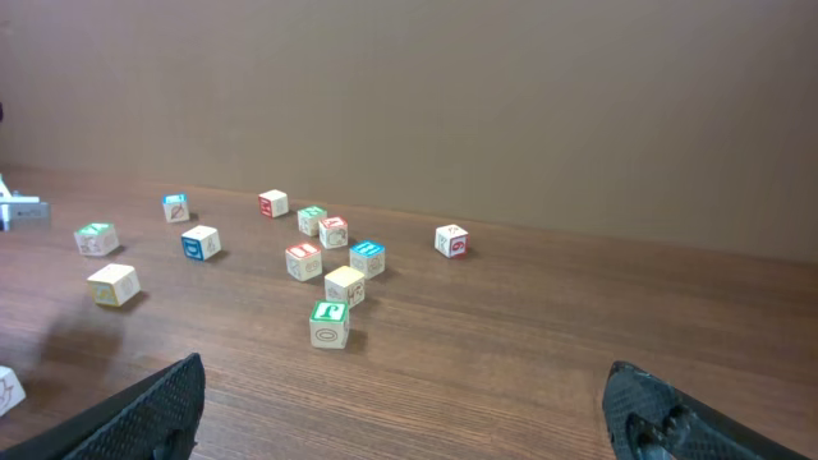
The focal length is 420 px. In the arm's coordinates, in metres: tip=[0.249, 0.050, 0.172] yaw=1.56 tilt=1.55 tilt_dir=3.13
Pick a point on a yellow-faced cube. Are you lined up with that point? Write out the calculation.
Yellow-faced cube: at (115, 281)
Where the gripper would land if lowered vertically: below the picture
Offset right in the picture ≈ -0.278 m
Offset up in the picture ≈ 0.268 m
Picture right, in the arm's axes = (cos(yaw), sin(yaw)) = (cos(1.56), sin(1.56)) = (0.011, 1.000)
Picture up, in the arm's axes = (-sin(yaw), cos(yaw)) = (-1.000, 0.011)
Move = offset right × picture right + offset up × picture up = -0.278 × (0.011, 1.000) + 0.268 × (-1.000, 0.011) = (-0.271, -0.275) m
New position = tip + move = (0.249, 0.050) + (-0.271, -0.275) = (-0.022, -0.225) m
Distance to move = √((-0.271)² + (-0.275)²) = 0.386 m
Lined up (within 0.02 m)? 0.386 ≥ 0.02, so no
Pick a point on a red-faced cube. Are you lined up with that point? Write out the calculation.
Red-faced cube: at (450, 235)
Where the gripper would land if lowered vertically: below the picture
Offset right in the picture ≈ 0.061 m
Offset up in the picture ≈ 0.393 m
Picture right, in the arm's axes = (cos(yaw), sin(yaw)) = (cos(1.56), sin(1.56)) = (0.011, 1.000)
Picture up, in the arm's axes = (-sin(yaw), cos(yaw)) = (-1.000, 0.011)
Move = offset right × picture right + offset up × picture up = 0.061 × (0.011, 1.000) + 0.393 × (-1.000, 0.011) = (-0.392, 0.065) m
New position = tip + move = (0.249, 0.050) + (-0.392, 0.065) = (-0.143, 0.115) m
Distance to move = √((-0.392)² + 0.065²) = 0.397 m
Lined up (within 0.02 m)? 0.397 ≥ 0.02, so no
